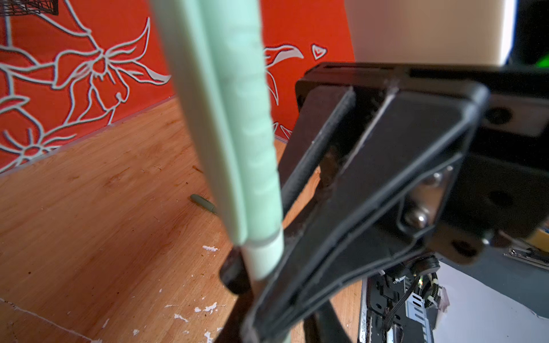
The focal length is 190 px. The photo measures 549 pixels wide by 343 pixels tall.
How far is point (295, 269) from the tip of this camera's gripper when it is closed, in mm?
50

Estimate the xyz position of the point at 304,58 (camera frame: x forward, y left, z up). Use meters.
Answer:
(0.551, -0.074, 0.284)

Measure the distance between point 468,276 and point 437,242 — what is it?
0.55 meters

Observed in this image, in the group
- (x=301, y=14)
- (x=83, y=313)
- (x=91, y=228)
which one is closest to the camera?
(x=83, y=313)

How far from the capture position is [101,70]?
0.48 m

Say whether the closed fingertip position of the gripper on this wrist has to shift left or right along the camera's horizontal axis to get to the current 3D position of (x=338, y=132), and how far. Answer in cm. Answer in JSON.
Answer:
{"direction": "right", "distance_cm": 2.4}

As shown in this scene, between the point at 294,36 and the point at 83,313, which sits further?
the point at 294,36

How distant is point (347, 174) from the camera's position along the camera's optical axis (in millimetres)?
56

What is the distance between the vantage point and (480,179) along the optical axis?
0.07m

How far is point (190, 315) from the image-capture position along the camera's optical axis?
294 millimetres

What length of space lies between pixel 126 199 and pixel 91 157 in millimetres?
153

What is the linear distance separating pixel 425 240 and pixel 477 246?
0.61 inches

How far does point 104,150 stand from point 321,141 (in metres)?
0.59

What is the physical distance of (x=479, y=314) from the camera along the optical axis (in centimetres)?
38.8

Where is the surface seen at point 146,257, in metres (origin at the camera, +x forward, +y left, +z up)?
(0.332, 0.229, -0.150)

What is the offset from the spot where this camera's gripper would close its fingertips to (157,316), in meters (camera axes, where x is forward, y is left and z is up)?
(0.191, 0.179, -0.159)

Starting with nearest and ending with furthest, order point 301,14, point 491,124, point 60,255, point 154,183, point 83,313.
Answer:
point 491,124 → point 83,313 → point 60,255 → point 154,183 → point 301,14

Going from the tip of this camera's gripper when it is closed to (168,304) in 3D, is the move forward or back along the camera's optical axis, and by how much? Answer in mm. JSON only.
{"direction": "forward", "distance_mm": 203}

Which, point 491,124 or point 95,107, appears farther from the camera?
point 95,107

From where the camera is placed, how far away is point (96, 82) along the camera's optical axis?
0.48 metres

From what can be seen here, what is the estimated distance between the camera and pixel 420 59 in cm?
7.1

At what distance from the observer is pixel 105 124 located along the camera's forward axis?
0.54m

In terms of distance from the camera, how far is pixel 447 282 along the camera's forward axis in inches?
16.56

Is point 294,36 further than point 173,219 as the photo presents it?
Yes

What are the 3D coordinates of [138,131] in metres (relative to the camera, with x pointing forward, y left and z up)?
(0.526, 0.386, 0.084)

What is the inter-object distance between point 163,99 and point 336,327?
791 mm

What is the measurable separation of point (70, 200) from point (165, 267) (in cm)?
23.3
